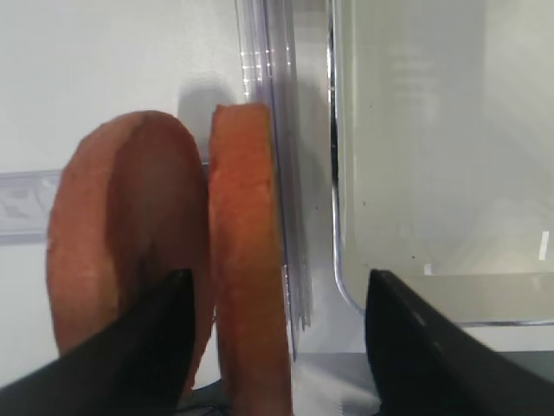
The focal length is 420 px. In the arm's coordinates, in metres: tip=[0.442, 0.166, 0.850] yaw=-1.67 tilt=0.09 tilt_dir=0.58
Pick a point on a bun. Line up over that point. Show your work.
Bun: pixel (247, 261)
Going straight down, the gripper lands at: (281, 286)
Error right in the image ≈ -0.007 m
Error up in the image ≈ 0.019 m
Image right, in the arm's axes = (cos(yaw), sin(yaw)) = (cos(-1.67), sin(-1.67)) = (-0.099, -0.995)
Image up, in the arm's axes = (-sin(yaw), cos(yaw)) = (0.995, -0.099)
Move = error right × image right + error up × image up = -0.007 × (-0.099, -0.995) + 0.019 × (0.995, -0.099) = (0.020, 0.005) m
Goal = tip + move = (0.442, 0.166) + (0.020, 0.005) = (0.462, 0.171) m
Distance to move = √(0.020² + 0.005²) = 0.021 m
Lined up before the move (within 0.02 m)? 0.021 ≥ 0.02, so no
